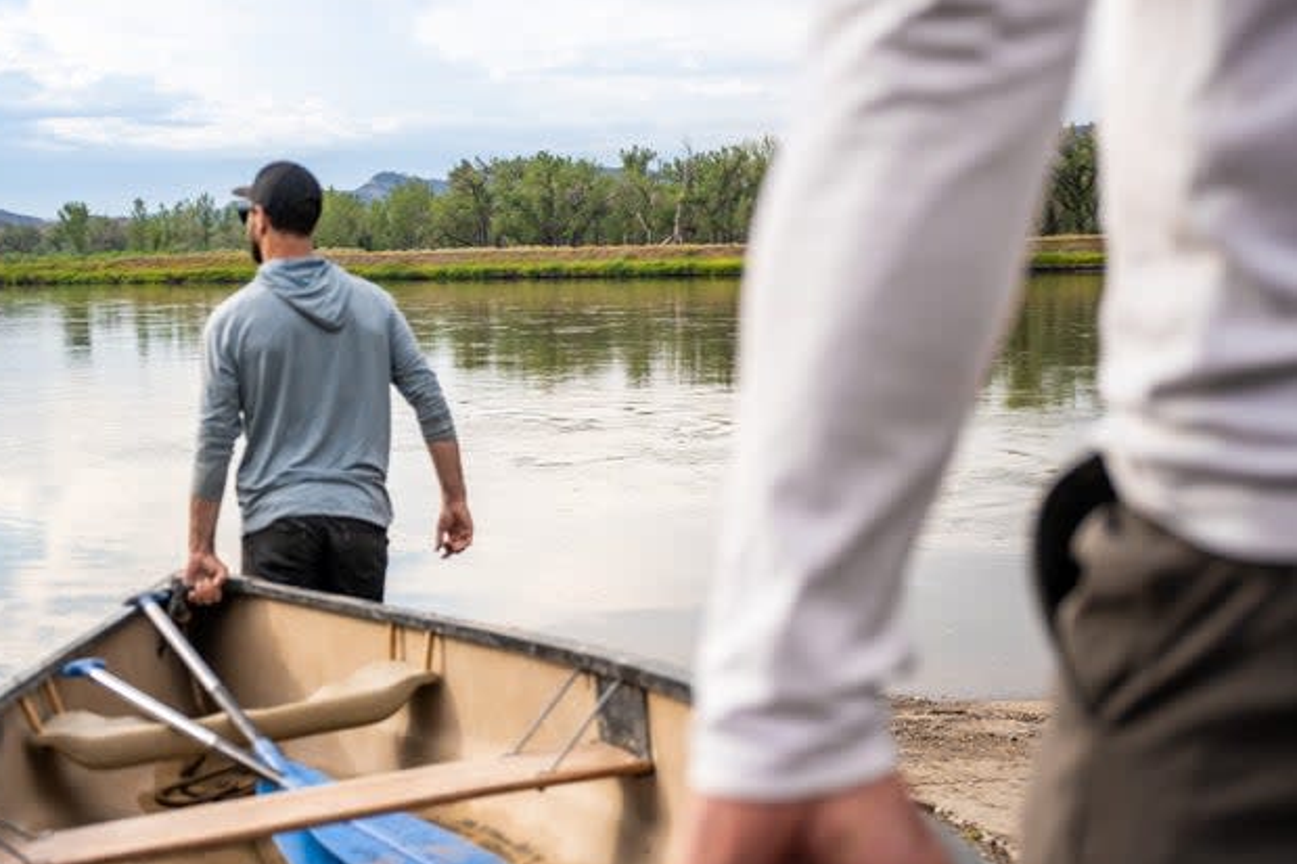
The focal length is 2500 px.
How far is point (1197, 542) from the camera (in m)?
1.811
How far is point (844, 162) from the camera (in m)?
1.794
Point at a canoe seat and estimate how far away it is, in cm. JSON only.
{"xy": [275, 722], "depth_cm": 408.9}
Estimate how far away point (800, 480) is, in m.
1.798
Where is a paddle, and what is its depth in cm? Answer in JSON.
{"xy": [352, 844], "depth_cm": 380.9}
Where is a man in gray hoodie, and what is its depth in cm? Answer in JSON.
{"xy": [308, 413], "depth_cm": 498.3}
